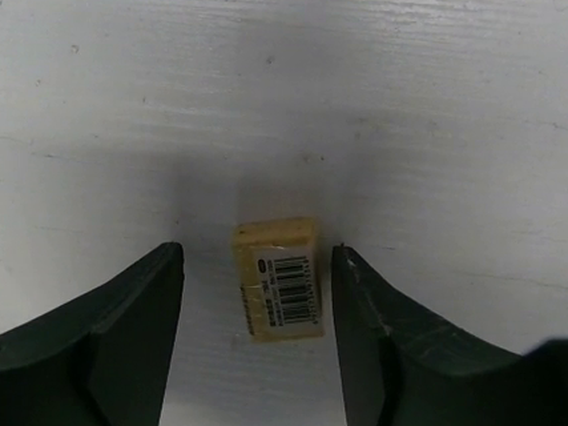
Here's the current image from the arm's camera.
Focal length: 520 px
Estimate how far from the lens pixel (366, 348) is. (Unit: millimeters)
I'd estimate 88 mm.
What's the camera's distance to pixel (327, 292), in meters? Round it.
Somewhere near 0.16 m.
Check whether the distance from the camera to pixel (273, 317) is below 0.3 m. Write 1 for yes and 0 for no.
1
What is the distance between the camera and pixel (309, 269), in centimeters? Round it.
That's 14 cm.
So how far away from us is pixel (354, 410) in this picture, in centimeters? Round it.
About 10 cm.
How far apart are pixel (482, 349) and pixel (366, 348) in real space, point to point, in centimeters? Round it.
I'd say 2 cm.
